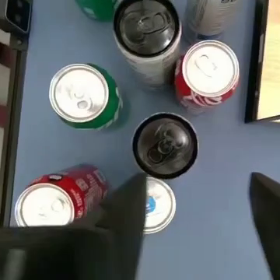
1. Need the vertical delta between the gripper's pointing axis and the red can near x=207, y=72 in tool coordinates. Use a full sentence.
Measured in the wrist cam image, the red can near x=207, y=72's vertical distance from the end effector's aim line is 34 millimetres up.
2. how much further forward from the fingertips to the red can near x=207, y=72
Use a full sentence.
The axial distance from the jaws to the red can near x=207, y=72 is 149 millimetres.
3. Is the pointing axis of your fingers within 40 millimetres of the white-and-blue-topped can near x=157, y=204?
no
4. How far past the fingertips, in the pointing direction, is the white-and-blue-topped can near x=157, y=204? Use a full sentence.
Projected onto the approach axis, the distance from the fingertips to the white-and-blue-topped can near x=157, y=204 comes to 85 millimetres.
